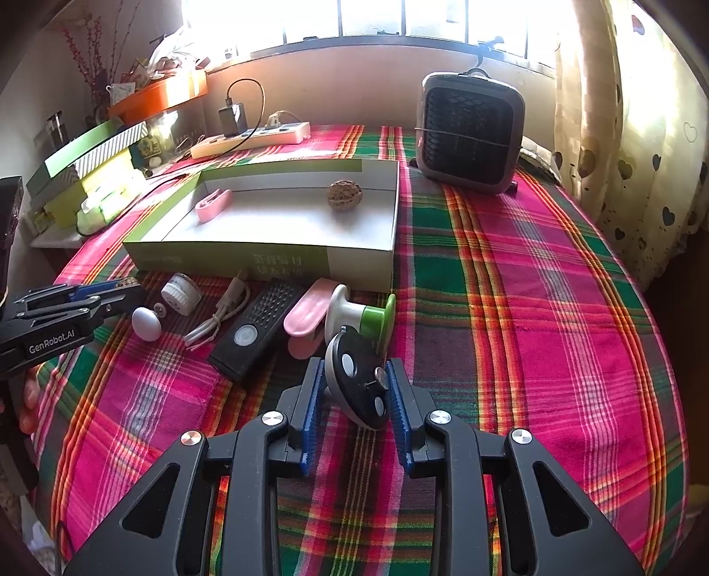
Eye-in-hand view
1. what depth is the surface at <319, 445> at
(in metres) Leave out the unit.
0.114
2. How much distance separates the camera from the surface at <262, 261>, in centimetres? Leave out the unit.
16.9
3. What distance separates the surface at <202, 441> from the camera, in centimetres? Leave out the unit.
6.3
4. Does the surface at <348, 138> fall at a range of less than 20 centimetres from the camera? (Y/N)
N
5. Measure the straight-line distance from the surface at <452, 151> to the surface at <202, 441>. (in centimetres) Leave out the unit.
30.7
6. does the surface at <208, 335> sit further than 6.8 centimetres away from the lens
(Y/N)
Y
